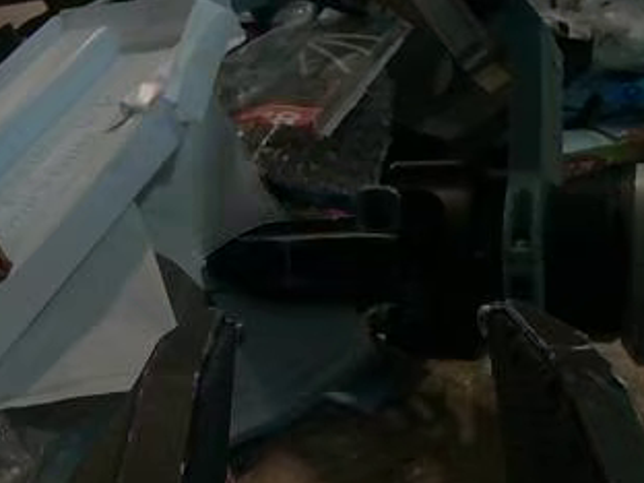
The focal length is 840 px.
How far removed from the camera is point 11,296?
0.243 meters

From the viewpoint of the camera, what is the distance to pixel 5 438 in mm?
234

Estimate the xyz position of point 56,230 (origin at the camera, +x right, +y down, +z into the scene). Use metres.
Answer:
(-0.081, -0.004, 0.258)

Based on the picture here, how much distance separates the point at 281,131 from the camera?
0.355 metres

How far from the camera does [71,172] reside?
28.3 cm

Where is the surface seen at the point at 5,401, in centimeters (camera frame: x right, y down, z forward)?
(-8.6, 4.3, 23.0)

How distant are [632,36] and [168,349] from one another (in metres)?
0.498

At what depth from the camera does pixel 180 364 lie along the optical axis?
0.089 meters

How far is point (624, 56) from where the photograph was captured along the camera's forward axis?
53.5 centimetres

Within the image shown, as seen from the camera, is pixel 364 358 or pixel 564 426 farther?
pixel 364 358

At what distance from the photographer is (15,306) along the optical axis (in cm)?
24.2

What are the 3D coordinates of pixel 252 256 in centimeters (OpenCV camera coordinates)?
(-2.5, 0.5, 30.7)

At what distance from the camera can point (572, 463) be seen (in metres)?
0.081

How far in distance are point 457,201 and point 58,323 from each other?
0.129 metres

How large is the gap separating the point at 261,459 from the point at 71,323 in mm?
76

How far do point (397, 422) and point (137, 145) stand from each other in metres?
0.132

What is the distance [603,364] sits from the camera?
0.293 feet

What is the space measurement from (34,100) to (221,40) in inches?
3.02

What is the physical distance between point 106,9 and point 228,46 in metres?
0.072
